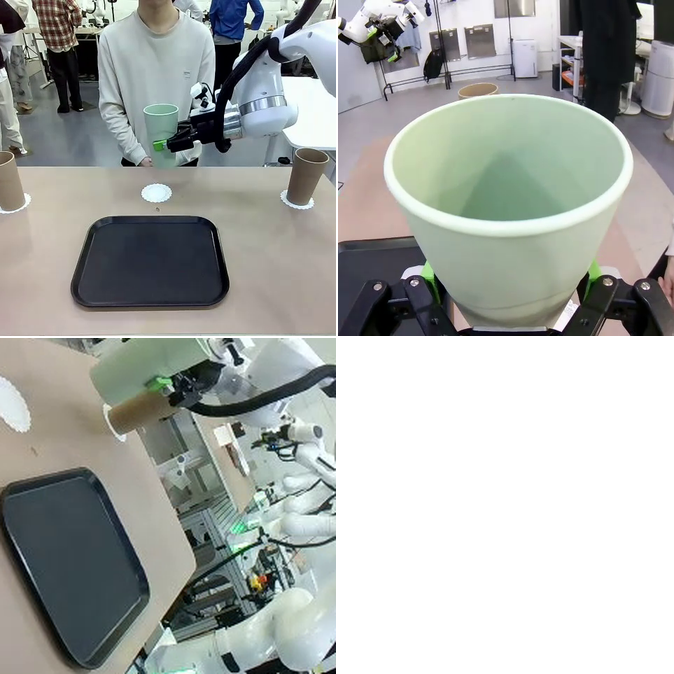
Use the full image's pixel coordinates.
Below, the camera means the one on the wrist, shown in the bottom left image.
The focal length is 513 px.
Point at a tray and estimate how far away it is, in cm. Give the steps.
Location: (74, 562)
Endpoints: (37, 477), (117, 643)
Apparent size = sqrt((117 - 37)**2 + (643 - 477)**2) = 184 px
True size ~ 26.5 cm
Distance = focal length * true size / apparent size = 513 * 26.5 / 184 = 73.9 cm
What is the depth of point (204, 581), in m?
2.968
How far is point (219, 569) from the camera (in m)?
2.784
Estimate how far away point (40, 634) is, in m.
0.589
